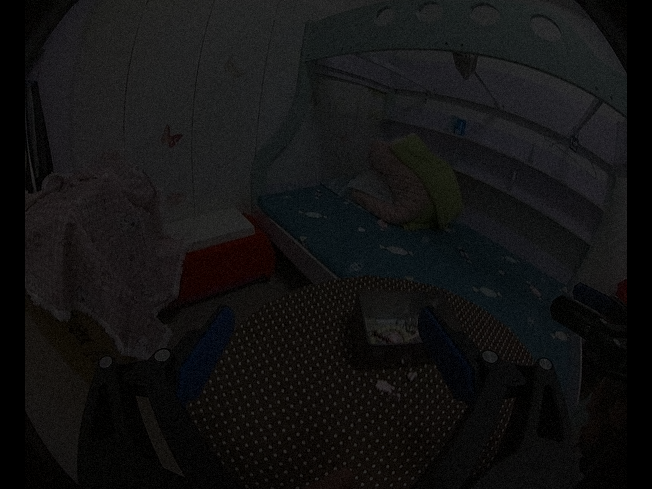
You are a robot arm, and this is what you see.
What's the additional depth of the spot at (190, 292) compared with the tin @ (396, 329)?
about 69.0 cm
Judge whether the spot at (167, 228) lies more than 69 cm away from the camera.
yes
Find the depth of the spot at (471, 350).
about 6.7 cm
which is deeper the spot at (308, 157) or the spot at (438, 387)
the spot at (308, 157)
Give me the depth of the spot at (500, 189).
about 114.8 cm
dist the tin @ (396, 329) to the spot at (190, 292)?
about 107.3 cm
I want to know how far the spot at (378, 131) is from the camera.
about 182.6 cm
